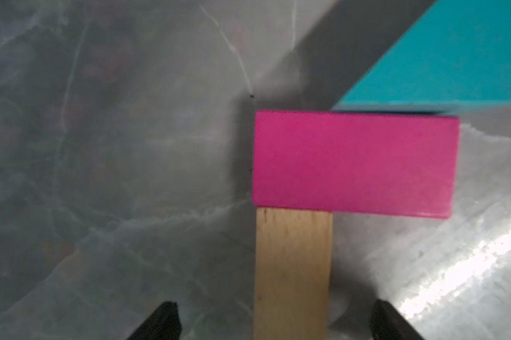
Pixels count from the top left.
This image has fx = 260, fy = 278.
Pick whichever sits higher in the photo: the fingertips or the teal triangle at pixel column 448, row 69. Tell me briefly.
The teal triangle at pixel column 448, row 69 is higher in the photo.

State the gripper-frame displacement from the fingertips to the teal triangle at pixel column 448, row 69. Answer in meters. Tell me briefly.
0.039 m right, 0.080 m up and 0.001 m forward, gripper frame.

